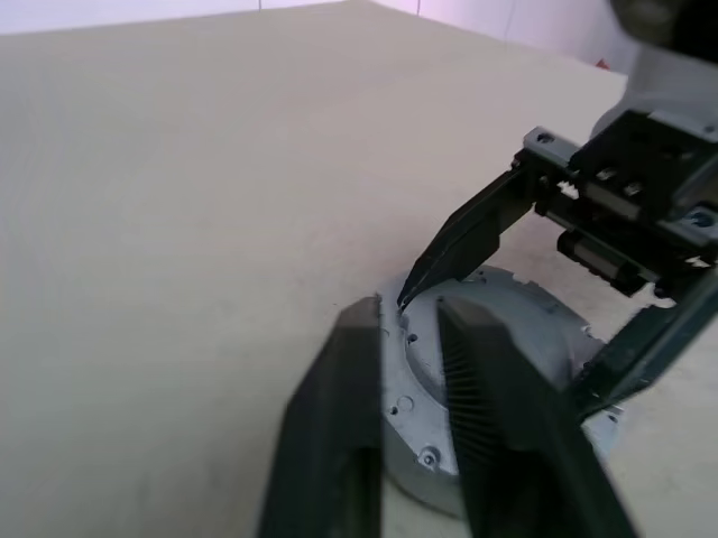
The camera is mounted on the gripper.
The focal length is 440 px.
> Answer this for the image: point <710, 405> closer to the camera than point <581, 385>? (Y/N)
N.
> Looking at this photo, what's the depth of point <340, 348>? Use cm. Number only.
8
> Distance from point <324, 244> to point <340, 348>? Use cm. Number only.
17
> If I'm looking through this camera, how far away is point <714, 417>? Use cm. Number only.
19
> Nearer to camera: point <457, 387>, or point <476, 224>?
point <457, 387>
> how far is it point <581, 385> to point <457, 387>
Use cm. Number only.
6
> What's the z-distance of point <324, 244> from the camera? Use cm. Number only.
25
